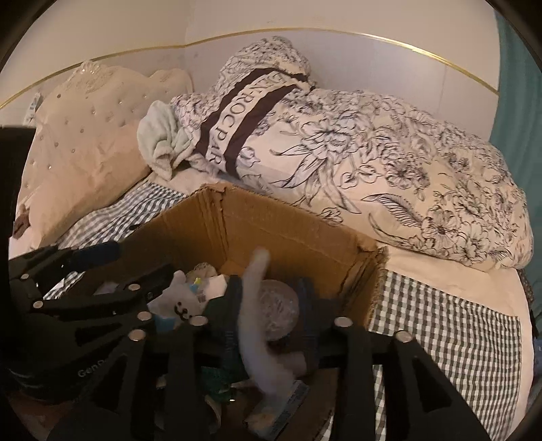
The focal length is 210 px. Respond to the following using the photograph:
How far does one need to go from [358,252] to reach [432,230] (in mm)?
265

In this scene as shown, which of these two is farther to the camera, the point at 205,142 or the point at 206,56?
the point at 206,56

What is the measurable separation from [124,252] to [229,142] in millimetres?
324

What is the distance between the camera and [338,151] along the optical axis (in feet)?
1.230

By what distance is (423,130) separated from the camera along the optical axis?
0.428 metres

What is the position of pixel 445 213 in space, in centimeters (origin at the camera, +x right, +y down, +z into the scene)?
(36.1, -2.9, 31.9)

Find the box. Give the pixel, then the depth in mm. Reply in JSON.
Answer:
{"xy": [288, 234], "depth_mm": 243}

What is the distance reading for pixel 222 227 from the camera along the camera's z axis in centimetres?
30.2

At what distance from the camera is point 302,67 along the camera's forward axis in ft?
2.037

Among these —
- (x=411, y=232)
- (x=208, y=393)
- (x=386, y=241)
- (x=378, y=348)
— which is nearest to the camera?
(x=378, y=348)

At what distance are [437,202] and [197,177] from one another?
625 mm

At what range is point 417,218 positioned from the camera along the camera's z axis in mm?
334

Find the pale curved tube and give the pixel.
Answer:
(253,319)

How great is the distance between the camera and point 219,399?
149mm

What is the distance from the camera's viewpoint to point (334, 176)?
0.374 metres

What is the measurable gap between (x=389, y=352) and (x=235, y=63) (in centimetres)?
83.7

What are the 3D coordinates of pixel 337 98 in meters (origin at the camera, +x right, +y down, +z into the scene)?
(0.213, -0.411, 0.549)

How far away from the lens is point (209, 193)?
26.0 centimetres

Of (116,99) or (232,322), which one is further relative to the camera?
(116,99)
